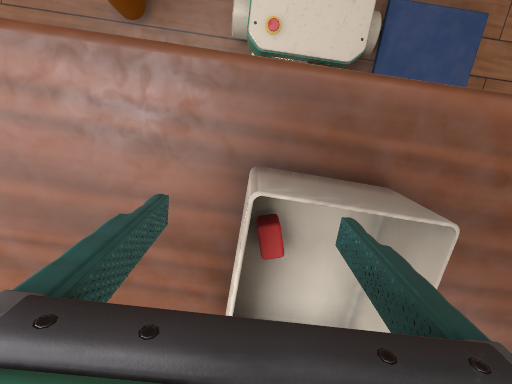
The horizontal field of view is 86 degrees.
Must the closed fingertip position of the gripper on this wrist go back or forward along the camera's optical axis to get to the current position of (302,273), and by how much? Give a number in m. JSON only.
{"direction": "forward", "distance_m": 0.162}

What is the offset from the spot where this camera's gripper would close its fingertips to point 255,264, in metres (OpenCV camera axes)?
(0.000, 0.075, 0.158)

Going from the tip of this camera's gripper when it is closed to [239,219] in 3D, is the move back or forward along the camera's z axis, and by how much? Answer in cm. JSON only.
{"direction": "forward", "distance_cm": 14.4}

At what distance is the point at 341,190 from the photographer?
274 millimetres

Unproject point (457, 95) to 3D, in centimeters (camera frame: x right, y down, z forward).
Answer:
(23.2, -11.1, 31.5)

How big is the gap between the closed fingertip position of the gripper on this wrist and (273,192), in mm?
29

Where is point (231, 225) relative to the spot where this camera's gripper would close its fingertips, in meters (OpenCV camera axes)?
(-0.031, 0.021, 0.147)

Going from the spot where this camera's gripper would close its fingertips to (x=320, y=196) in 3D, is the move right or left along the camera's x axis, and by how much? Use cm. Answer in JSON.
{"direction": "right", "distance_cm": 5.6}

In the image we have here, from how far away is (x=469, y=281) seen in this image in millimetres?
380

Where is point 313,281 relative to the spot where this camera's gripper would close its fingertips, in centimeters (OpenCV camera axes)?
(7.9, 10.0, 16.6)

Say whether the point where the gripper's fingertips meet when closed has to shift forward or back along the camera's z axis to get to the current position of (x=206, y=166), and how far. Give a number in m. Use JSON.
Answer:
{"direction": "forward", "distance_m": 0.126}

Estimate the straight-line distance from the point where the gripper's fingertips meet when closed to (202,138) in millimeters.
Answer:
157

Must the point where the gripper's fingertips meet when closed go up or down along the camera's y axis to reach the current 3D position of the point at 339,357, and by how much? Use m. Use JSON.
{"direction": "down", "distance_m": 0.018}

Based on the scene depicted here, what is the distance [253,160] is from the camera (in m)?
0.331

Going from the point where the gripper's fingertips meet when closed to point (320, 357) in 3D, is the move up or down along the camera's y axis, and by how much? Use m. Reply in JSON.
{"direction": "down", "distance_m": 0.017}

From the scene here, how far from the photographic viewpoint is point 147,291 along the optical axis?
37.9cm

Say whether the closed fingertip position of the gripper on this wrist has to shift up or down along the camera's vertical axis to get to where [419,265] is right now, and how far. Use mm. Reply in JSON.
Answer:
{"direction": "down", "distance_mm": 50}

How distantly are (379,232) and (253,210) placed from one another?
16.3 centimetres

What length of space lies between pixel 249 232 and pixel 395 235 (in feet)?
0.567

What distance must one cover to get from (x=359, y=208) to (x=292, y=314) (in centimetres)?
23.1
